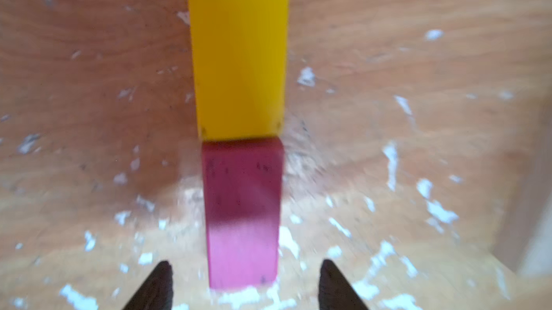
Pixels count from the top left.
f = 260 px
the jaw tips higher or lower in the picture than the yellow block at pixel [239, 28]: lower
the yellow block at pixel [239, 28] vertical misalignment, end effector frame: 76 millimetres up
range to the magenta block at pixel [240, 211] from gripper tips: 21 millimetres
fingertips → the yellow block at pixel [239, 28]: 79 millimetres
